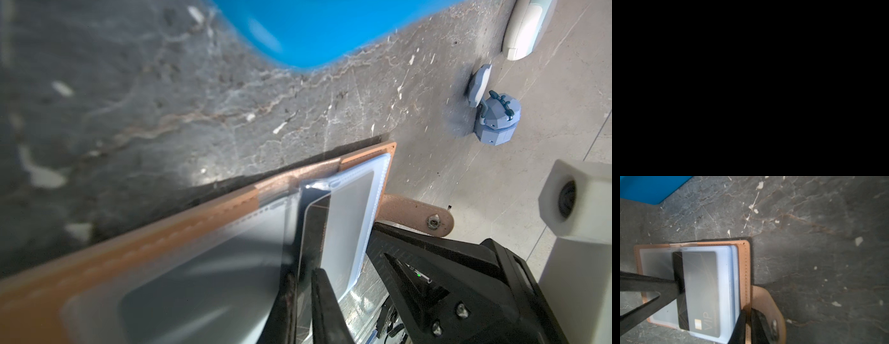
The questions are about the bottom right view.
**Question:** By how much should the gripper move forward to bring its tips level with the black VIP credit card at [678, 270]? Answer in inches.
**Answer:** 1.2in in the pointing direction.

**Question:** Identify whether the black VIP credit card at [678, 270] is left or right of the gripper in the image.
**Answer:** Left for the black VIP credit card at [678, 270].

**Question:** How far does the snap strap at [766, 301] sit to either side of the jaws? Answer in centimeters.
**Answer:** Estimate: 1.8cm right.

